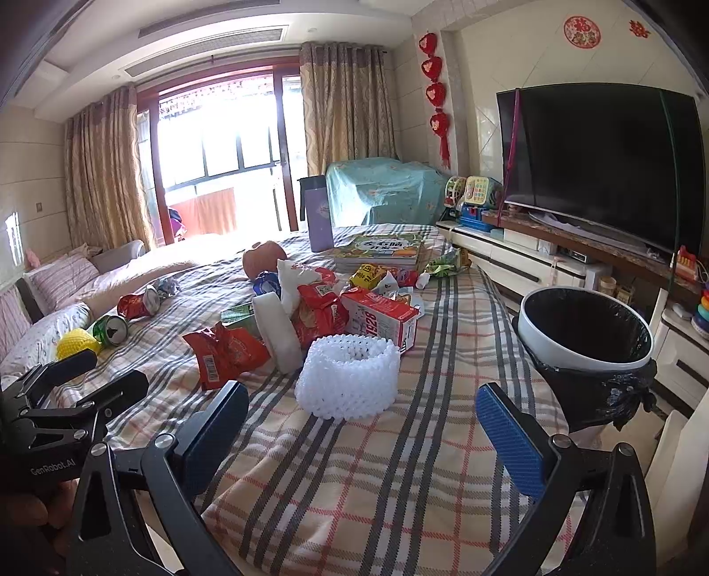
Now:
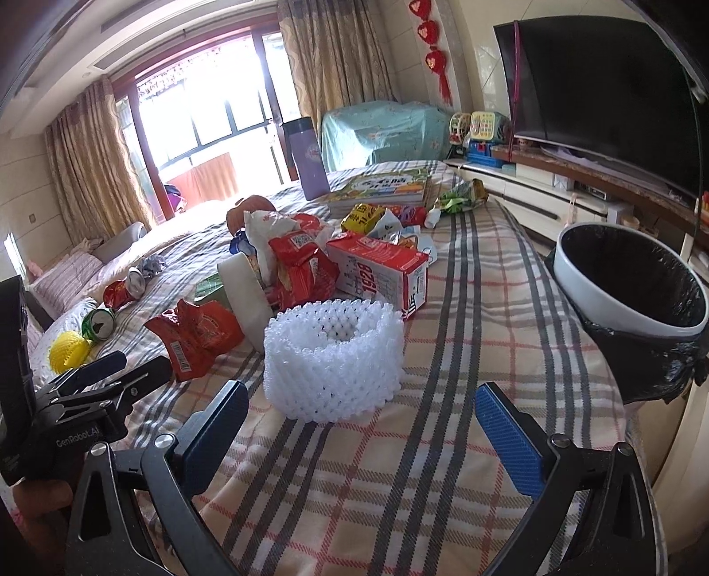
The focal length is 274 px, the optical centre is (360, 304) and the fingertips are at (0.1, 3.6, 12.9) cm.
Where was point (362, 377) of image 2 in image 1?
[373, 384]
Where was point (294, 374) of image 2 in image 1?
[329, 377]
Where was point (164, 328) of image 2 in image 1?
[202, 343]
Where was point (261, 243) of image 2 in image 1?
[289, 287]
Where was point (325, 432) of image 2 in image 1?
[337, 429]
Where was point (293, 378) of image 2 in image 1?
[327, 380]
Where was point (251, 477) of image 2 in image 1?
[282, 456]
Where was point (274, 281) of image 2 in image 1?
[295, 319]
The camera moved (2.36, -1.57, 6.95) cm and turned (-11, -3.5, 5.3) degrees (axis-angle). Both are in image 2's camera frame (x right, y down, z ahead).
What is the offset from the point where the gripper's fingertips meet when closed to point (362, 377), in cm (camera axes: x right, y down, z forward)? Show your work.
In image 1: (373, 384)
Lens distortion: small
Without the rotation = (373, 384) rotated by (11, 3.5, -5.3) degrees = (394, 327)
Shift in y = 327 - 377 = -50 px
Pixels from centre = 327 - 304 = 23 px
Depth = (focal length * move down - pixels from centre * move ahead) / shift = (274 * (-1.57) - 23 * 6.95) / (-50) = (-430.18 - 159.85) / (-50) = -590.03 / (-50) = 11.8 cm
Right of the camera = (x - centre x) * depth / focal length = (362 - 360) * 11.8 / 274 = 0.1 cm
Down from the camera = (y - centre y) * depth / focal length = (377 - 304) * 11.8 / 274 = 3.1 cm
Offset = (right, down, depth) - fingertips = (0.1, 3.1, 11.8) - (0.1, 3.6, 12.9) = (0.0, -0.5, -1.1) cm
Between the fingers? yes
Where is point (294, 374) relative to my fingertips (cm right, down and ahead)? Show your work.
In image 1: (329, 377)
Lens distortion: small
Without the rotation = (329, 377) rotated by (11, 3.5, -5.3) degrees = (351, 324)
Shift in x = 351 - 294 = 57 px
Pixels from centre = 351 - 360 = -9 px
Depth = (focal length * move right - pixels from centre * move ahead) / shift = (274 * 2.36 - (-9) * 6.95) / 57 = (646.64 - (-62.55)) / 57 = 709.19 / 57 = 12.4 cm
Right of the camera ~ -3.2 cm
Down from the camera ~ 3.3 cm
Offset = (right, down, depth) - fingertips = (-3.2, 3.3, 12.4) - (0.1, 3.6, 12.9) = (-3.3, -0.3, -0.5) cm
Between the fingers? maybe
